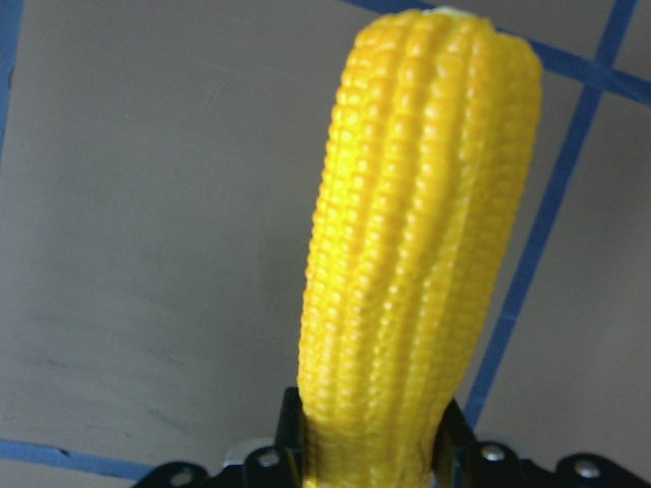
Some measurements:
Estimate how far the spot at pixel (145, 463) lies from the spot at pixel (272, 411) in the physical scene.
67 mm
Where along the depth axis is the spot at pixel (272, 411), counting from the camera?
230 mm
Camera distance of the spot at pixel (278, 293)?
217 mm
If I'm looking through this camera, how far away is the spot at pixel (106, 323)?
213 mm
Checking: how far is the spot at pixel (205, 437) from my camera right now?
230 mm
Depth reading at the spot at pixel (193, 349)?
219 mm
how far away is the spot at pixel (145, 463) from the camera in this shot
230 mm
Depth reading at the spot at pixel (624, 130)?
214 mm
